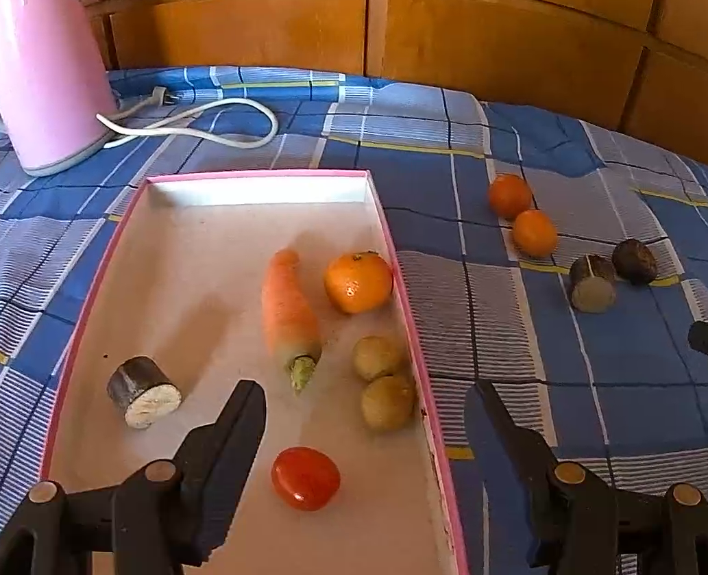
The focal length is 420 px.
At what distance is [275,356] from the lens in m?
0.217

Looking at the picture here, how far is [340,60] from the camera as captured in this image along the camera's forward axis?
49.7 cm

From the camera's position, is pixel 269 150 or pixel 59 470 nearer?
pixel 59 470

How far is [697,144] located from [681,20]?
0.737ft

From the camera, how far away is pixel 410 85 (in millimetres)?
495

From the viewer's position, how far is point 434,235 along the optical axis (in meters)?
0.327

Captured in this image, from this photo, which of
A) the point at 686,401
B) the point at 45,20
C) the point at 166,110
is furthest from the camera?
the point at 166,110

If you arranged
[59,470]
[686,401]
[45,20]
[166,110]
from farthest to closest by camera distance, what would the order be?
[166,110]
[45,20]
[686,401]
[59,470]

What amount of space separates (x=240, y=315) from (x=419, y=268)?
12.7 cm

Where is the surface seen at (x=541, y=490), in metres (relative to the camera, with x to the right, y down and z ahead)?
(0.036, 0.040, 0.070)

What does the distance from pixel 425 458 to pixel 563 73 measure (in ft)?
1.750

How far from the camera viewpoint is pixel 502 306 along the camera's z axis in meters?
0.277

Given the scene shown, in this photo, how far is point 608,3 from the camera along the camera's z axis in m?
0.384

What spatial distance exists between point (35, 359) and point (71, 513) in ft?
0.736

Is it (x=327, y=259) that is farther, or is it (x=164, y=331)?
(x=327, y=259)

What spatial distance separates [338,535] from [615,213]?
38.4cm

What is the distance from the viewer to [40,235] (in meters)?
0.309

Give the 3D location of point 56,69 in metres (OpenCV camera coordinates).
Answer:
(-0.318, -0.228, 0.319)

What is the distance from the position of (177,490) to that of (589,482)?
0.268ft

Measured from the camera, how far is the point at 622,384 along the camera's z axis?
0.232m

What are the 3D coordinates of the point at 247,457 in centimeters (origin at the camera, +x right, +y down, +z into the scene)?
(-2.6, 4.1, 9.3)

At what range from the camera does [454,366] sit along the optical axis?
9.50 inches

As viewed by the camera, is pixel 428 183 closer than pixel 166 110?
Yes
